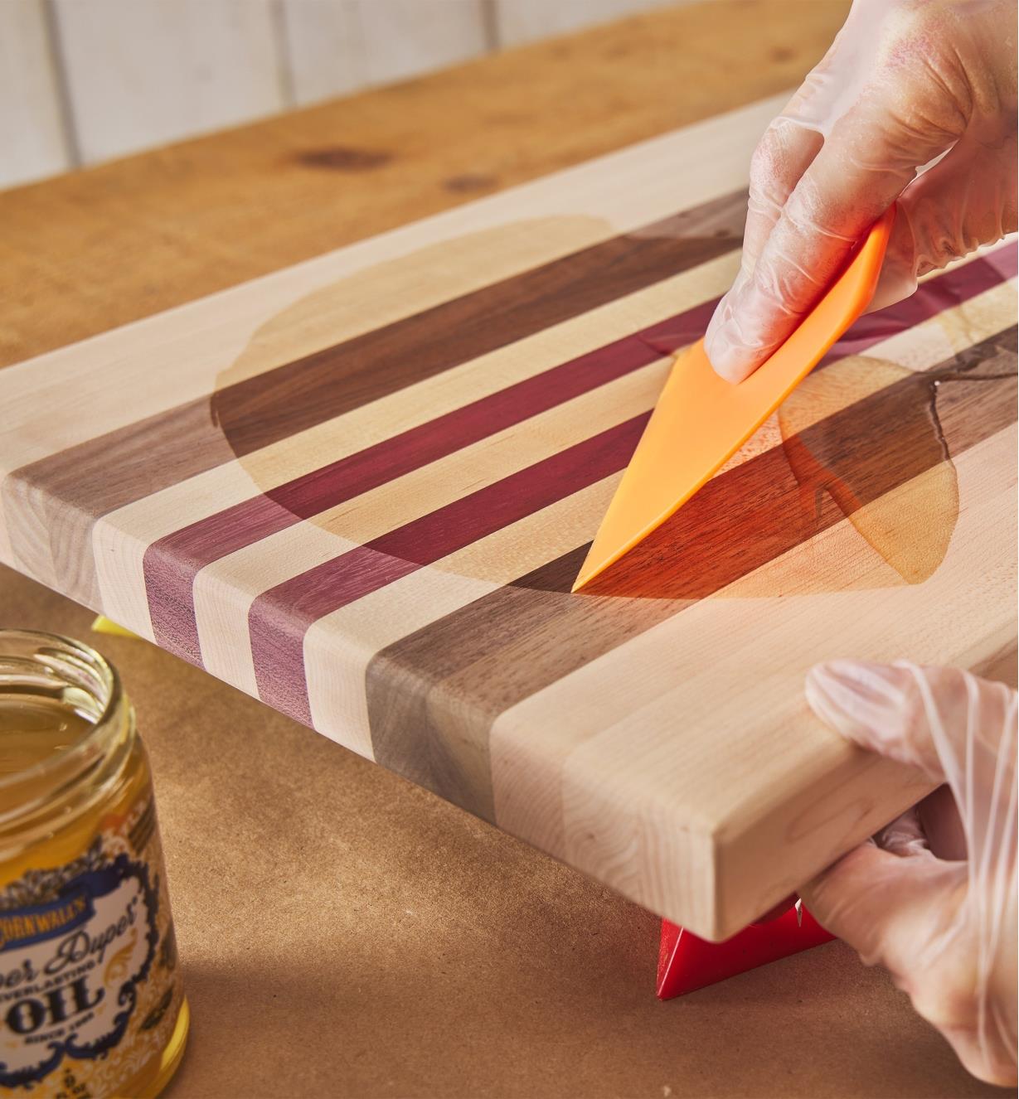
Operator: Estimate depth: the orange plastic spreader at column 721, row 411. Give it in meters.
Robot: Depth: 0.523 m.
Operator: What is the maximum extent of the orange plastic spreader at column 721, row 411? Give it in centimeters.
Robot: Around 11.5 cm long.
